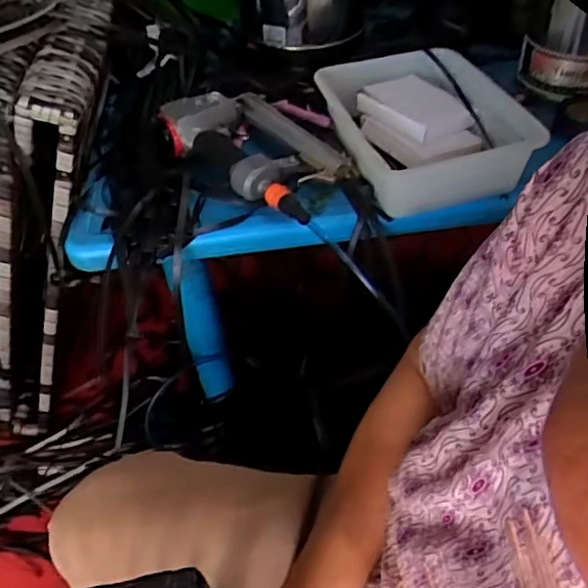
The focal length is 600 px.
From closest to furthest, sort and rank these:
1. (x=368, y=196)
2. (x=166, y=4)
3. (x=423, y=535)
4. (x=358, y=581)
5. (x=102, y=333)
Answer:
(x=423, y=535)
(x=358, y=581)
(x=368, y=196)
(x=166, y=4)
(x=102, y=333)

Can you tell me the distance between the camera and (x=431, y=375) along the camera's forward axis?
0.434m

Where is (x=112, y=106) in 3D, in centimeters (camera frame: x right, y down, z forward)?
(-27.4, -28.4, 90.6)

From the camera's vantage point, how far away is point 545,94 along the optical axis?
2.974 feet

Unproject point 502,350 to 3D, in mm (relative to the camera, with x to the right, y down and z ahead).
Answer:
(106, 29, 306)

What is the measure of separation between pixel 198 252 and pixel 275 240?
0.309 feet

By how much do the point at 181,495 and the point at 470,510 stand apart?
315 millimetres

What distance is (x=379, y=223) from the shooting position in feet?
2.344

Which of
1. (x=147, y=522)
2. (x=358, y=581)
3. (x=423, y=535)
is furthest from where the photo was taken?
(x=147, y=522)

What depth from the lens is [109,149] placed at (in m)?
0.836

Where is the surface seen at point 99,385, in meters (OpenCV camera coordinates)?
(-0.382, 0.181, 1.182)

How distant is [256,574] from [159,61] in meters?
0.760

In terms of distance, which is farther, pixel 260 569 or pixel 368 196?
pixel 368 196

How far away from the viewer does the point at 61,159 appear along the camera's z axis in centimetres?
67.8

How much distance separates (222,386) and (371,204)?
470mm

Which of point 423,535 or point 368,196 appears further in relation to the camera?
point 368,196

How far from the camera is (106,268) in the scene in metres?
0.728

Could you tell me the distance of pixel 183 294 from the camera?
0.847 meters

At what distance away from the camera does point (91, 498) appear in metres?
0.525

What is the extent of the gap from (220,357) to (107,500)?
1.534 ft

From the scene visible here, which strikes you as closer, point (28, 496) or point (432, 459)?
point (432, 459)

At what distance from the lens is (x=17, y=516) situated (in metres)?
0.994

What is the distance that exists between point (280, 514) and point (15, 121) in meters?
0.490
